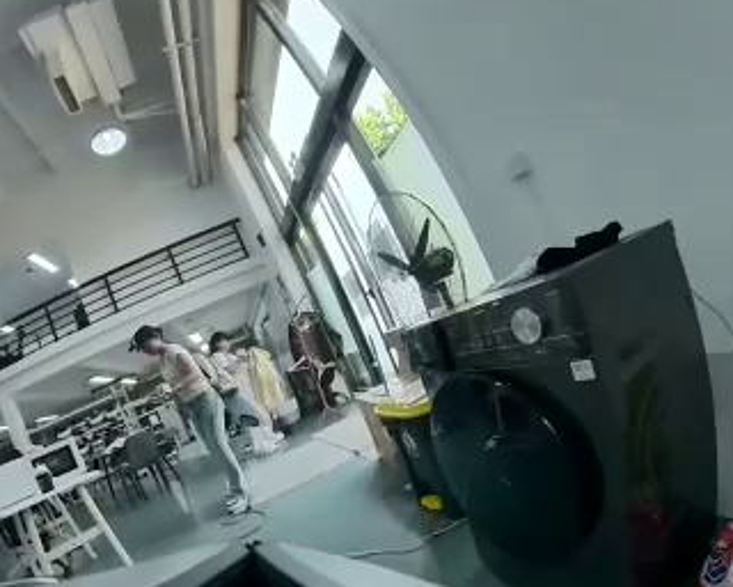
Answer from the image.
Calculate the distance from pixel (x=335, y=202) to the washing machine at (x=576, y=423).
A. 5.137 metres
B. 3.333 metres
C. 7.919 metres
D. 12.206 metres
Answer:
B
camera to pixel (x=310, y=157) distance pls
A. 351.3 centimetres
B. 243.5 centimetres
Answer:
A
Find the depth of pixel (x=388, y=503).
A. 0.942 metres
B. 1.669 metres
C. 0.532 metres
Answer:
B
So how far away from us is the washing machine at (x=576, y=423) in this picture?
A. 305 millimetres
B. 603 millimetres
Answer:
B
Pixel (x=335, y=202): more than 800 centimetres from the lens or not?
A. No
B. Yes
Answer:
A
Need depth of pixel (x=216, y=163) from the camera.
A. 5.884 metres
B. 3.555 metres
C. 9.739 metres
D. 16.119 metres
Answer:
A
